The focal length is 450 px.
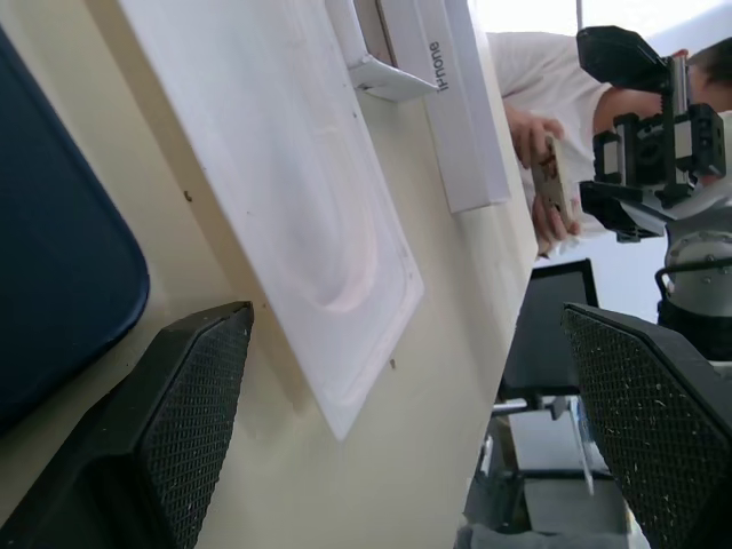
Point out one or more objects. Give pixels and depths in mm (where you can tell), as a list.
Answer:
- tray (286, 196): 121 mm
- person (538, 127)

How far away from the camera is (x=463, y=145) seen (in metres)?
0.291

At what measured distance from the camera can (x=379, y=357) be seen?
0.146m

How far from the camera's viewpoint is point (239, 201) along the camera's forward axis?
0.102 m

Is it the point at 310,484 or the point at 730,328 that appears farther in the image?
the point at 730,328

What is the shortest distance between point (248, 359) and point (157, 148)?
48 mm

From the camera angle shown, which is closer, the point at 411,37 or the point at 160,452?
the point at 160,452

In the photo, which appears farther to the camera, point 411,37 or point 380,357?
point 411,37

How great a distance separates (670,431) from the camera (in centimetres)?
6.5

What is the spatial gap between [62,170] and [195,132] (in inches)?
1.29

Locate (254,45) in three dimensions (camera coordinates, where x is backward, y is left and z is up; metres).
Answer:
(-0.124, 0.031, 0.065)

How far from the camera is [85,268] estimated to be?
69 millimetres

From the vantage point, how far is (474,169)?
0.294 m

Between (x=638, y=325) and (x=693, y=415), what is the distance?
0.021 meters

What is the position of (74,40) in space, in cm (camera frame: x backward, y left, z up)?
(-7.9, 5.2, 4.2)

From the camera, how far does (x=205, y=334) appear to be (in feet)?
0.243

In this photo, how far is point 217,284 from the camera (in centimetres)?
9.7

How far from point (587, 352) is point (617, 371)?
1.2 centimetres
